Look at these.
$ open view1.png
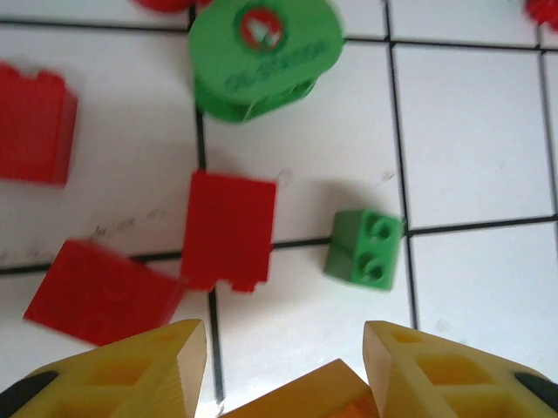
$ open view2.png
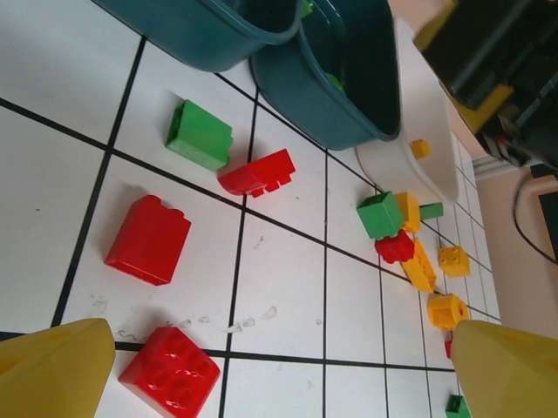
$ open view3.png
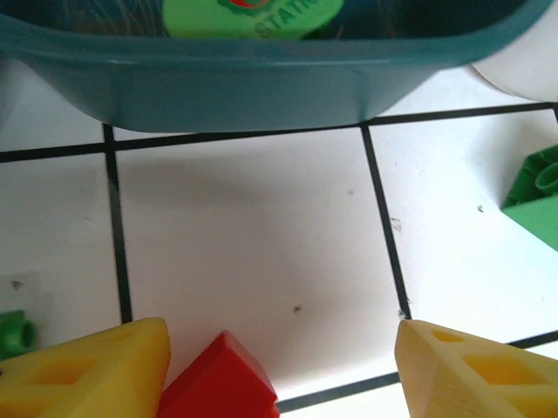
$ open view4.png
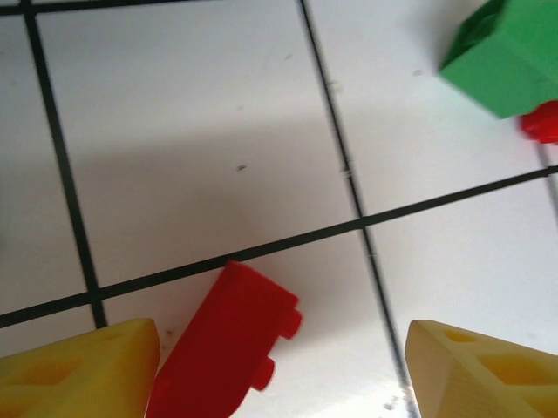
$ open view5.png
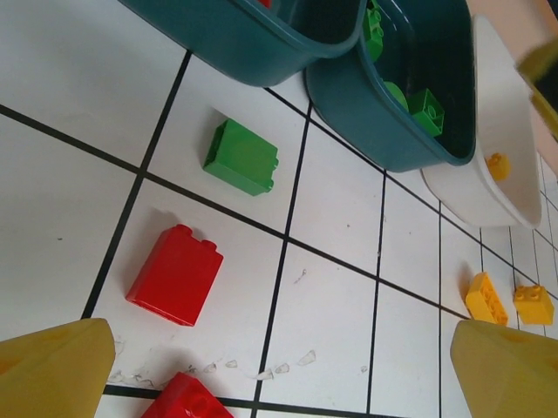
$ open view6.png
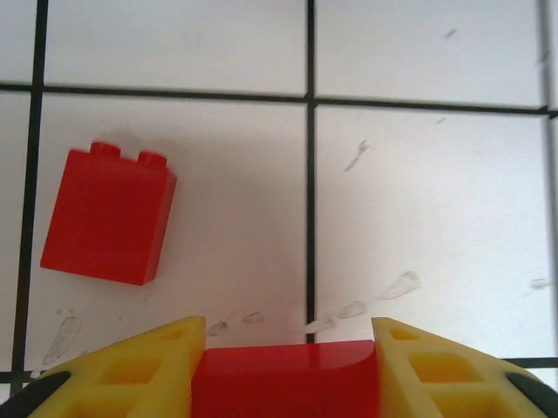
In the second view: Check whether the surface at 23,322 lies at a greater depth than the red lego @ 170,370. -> no
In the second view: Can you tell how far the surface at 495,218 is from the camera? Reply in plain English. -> Maybe 81.7cm.
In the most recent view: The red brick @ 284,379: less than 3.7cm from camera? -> no
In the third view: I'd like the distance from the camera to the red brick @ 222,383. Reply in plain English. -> 8.8cm or so.
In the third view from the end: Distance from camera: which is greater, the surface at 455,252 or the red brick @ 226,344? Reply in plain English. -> The surface at 455,252 lies farther out.
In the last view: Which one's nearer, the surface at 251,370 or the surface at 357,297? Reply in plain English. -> The closer one is the surface at 251,370.
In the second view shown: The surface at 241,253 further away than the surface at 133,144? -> yes
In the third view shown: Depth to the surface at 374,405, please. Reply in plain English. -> 12.3cm or so.
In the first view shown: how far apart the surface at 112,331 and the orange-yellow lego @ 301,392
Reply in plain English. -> Estimated: 7.4cm.
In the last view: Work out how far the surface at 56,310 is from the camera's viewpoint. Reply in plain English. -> It's about 11.8cm away.
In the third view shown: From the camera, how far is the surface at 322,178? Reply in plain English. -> It's about 13.6cm away.
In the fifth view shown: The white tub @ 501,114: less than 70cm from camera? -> yes
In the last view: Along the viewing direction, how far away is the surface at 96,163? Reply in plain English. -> 10.8cm from the camera.
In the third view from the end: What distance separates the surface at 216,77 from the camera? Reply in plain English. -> That's 12.9cm.
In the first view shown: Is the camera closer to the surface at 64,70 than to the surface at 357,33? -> yes
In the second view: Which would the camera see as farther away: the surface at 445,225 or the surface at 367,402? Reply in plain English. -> The more distant is the surface at 445,225.
